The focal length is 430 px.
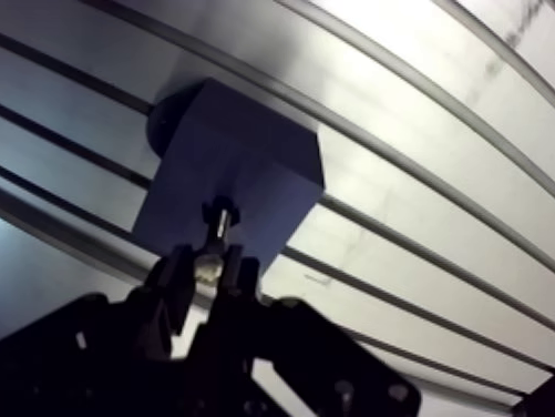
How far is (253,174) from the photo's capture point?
19.6cm

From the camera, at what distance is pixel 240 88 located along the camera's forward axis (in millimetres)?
244

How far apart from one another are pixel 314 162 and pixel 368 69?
7.0 centimetres

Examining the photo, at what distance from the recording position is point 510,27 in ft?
0.702

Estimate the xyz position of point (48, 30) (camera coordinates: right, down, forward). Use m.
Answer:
(-0.145, -0.113, 0.223)

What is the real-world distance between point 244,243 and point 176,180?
47 mm

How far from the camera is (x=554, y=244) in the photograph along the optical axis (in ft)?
0.972

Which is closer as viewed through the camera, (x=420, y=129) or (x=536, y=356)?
(x=420, y=129)

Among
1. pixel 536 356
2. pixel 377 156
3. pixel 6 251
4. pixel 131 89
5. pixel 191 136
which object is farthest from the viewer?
pixel 536 356

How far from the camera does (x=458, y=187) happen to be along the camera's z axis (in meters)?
0.274

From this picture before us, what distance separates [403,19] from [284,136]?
98 millimetres

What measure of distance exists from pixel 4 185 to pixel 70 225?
65mm

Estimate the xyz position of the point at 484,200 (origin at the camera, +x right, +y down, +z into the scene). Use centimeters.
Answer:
(14.8, -0.7, 27.8)

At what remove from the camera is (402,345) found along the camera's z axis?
1.179 feet

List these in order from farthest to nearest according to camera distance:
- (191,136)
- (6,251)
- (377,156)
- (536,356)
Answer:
(536,356) > (6,251) > (377,156) > (191,136)

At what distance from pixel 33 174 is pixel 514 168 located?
1.138ft

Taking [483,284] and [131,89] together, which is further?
[483,284]

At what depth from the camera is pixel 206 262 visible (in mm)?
174

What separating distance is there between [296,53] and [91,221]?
193 millimetres

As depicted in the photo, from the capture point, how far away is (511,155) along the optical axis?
0.266 m

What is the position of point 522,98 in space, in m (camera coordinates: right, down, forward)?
(0.159, -0.073, 0.237)

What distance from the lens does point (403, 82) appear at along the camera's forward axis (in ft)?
0.783

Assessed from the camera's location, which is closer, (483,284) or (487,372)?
(483,284)
